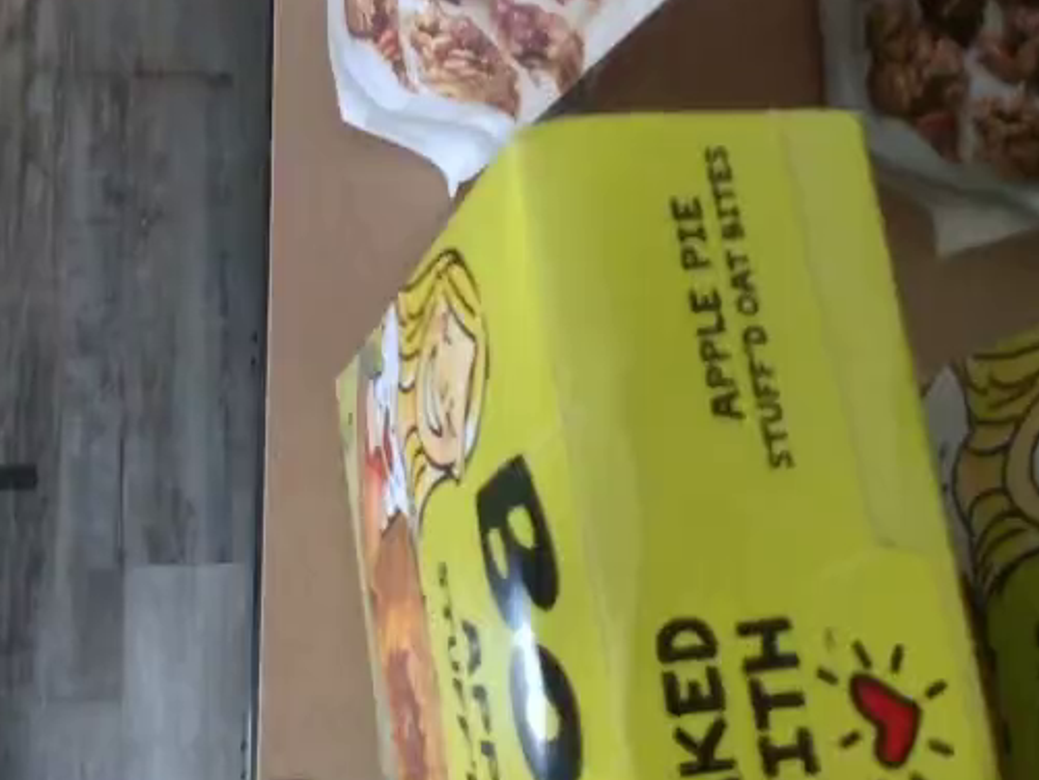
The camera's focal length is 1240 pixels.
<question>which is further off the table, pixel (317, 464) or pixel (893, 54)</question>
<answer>pixel (893, 54)</answer>
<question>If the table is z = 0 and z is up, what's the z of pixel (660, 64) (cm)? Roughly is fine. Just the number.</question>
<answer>0</answer>
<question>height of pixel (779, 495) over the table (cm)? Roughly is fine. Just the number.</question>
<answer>15</answer>
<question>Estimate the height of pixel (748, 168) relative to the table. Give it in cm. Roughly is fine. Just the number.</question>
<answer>15</answer>
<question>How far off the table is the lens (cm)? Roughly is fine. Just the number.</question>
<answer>29</answer>
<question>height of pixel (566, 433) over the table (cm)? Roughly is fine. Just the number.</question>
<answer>15</answer>
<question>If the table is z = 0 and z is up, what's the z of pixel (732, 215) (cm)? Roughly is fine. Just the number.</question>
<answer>15</answer>
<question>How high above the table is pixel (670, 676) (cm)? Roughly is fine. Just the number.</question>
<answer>15</answer>
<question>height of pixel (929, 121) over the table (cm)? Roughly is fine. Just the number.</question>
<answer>4</answer>
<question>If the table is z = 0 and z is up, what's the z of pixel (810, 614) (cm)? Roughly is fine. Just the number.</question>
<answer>15</answer>
